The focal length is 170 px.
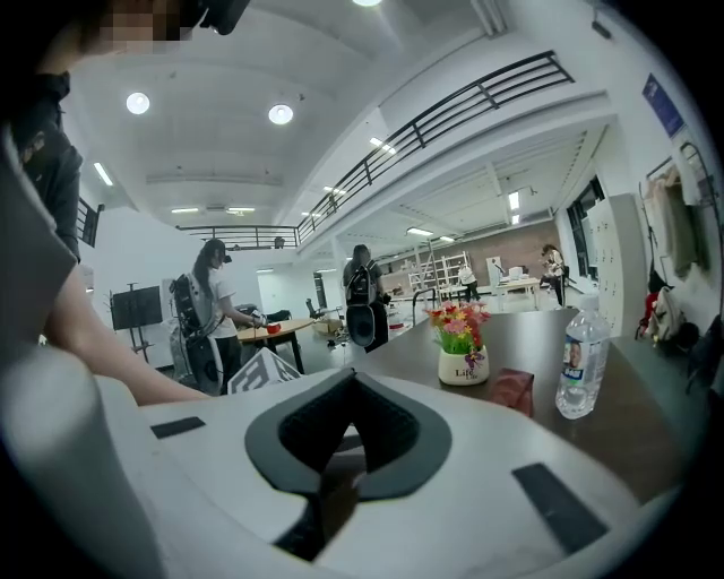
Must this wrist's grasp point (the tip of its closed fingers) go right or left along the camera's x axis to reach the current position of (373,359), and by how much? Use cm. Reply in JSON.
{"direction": "right", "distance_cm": 5.8}

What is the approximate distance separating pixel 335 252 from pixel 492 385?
4139 millimetres

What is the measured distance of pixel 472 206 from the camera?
3450mm

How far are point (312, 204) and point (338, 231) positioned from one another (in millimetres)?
4325

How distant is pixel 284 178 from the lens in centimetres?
561.7

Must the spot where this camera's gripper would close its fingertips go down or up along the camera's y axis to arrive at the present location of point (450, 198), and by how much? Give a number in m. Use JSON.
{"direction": "up", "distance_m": 1.919}

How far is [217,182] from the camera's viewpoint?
4600 mm

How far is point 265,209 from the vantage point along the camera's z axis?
7.105 metres

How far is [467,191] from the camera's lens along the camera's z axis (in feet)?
9.220

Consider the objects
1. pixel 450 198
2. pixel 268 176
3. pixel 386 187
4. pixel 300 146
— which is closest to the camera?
pixel 386 187

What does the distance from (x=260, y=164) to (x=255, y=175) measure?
59.8 cm

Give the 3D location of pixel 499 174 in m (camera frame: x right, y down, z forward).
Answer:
(2.464, -1.996, 2.177)

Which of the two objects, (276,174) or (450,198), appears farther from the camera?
(276,174)

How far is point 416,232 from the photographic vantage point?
4.394 metres

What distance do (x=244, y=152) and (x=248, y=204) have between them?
110.04 inches

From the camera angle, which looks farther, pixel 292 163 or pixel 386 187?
pixel 292 163

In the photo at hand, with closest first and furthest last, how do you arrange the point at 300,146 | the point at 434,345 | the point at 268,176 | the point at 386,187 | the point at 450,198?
the point at 434,345 → the point at 386,187 → the point at 450,198 → the point at 300,146 → the point at 268,176

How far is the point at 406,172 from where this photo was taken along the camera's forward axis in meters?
2.223

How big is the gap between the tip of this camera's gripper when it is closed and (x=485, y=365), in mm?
358

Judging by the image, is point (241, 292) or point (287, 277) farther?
point (287, 277)

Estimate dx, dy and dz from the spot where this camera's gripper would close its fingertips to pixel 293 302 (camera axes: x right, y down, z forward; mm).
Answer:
(-2453, 503, 5978)

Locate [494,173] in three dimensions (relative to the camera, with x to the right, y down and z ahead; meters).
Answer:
(2.167, -1.832, 2.003)

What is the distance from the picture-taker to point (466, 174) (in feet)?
7.562

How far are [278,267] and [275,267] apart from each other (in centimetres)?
12.4

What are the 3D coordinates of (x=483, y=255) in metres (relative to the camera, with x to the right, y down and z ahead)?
(4.315, -1.137, 5.137)

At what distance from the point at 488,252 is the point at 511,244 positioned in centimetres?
84.2

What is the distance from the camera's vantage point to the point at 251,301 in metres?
3.498
